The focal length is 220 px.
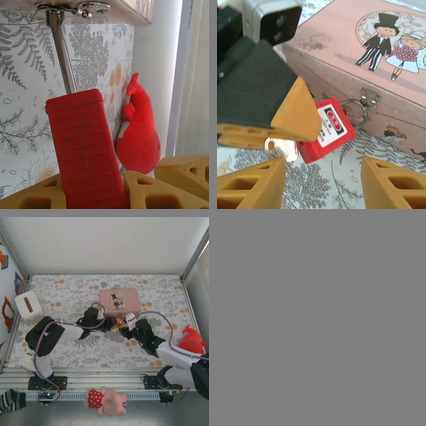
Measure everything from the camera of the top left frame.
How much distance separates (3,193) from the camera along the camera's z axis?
166 millimetres

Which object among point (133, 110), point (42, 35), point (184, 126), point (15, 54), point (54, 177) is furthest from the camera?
point (184, 126)

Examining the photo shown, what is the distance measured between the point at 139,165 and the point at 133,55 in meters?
0.32

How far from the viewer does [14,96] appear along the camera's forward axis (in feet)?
0.54

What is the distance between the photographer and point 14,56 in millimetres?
161

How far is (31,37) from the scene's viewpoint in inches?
6.94

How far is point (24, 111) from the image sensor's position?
179 millimetres

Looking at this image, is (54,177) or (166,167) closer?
(54,177)

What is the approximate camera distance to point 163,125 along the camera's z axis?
0.66 metres

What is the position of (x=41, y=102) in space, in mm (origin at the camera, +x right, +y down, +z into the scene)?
(-58, -2, 201)

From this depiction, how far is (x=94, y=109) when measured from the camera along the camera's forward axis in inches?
3.01

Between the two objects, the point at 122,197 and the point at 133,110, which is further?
the point at 133,110

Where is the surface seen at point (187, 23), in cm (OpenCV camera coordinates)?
(21.9, -21.4, 58.9)

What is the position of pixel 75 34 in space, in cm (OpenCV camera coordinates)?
(-3.4, -8.0, 24.9)

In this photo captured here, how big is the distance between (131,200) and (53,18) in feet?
0.27

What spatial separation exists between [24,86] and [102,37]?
19.3 centimetres

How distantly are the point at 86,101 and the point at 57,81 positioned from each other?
6.11 inches

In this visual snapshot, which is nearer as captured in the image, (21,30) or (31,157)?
(21,30)

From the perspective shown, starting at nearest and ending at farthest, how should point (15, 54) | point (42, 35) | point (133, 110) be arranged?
point (15, 54) < point (42, 35) < point (133, 110)

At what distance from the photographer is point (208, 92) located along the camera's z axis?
0.63 m

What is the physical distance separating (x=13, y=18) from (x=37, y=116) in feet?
0.28

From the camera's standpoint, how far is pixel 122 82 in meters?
0.48

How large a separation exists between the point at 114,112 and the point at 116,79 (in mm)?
68
